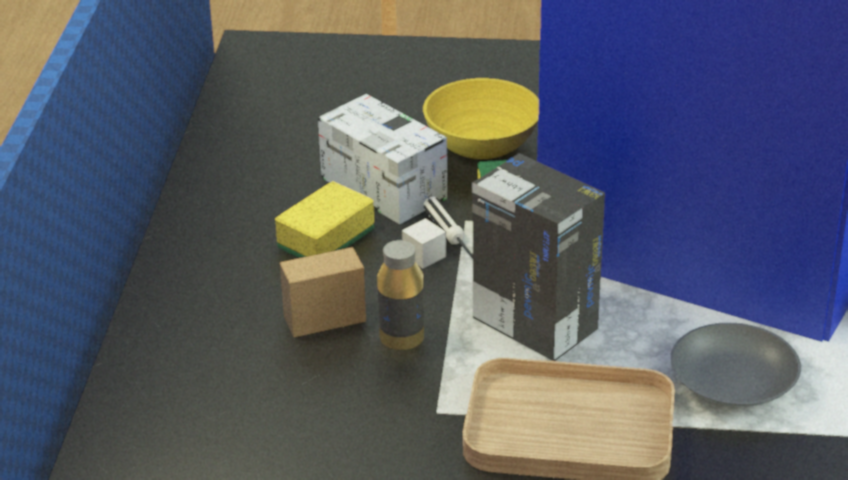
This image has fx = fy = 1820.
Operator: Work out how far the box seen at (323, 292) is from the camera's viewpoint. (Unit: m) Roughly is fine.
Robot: Roughly 1.8 metres.
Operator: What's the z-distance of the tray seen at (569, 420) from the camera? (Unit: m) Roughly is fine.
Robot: Roughly 1.7 metres.
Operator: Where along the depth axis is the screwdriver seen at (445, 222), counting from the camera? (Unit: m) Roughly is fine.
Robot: Roughly 1.9 metres.
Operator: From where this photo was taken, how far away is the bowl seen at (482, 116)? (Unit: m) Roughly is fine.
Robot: Roughly 2.1 metres.
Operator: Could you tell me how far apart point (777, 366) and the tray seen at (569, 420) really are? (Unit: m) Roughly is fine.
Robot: Roughly 0.2 metres.
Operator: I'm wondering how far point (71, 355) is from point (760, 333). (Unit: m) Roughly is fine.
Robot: Roughly 0.7 metres.
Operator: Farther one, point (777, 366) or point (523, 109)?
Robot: Point (523, 109).
